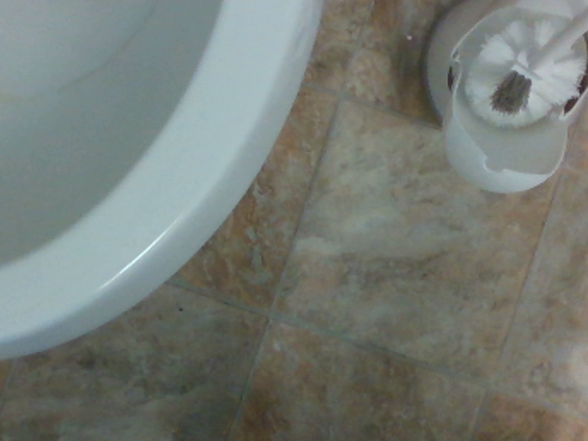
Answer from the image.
which farther the spot at pixel <561, 417> or the spot at pixel <72, 241>: spot at pixel <561, 417>
distance camera to the spot at pixel <211, 358> (millimeters): 861
the spot at pixel <496, 235> camera distance (millimeters): 875
the spot at pixel <470, 349> distance from lens (millimeters): 872
the spot at pixel <110, 358> z-depth (millimeters): 858
depth reading for the spot at pixel <28, 393> (millimeters): 855
